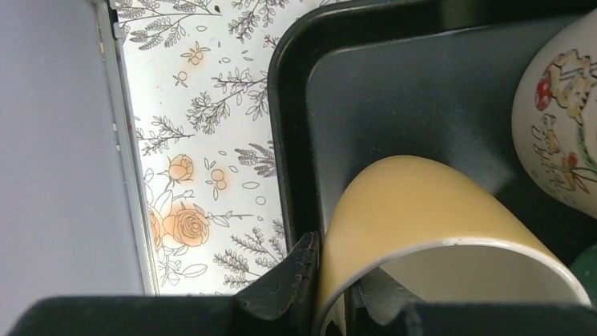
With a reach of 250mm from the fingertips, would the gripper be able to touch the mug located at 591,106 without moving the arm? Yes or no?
yes
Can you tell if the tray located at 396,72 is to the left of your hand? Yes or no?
no
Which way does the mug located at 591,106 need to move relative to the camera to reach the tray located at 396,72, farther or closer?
farther
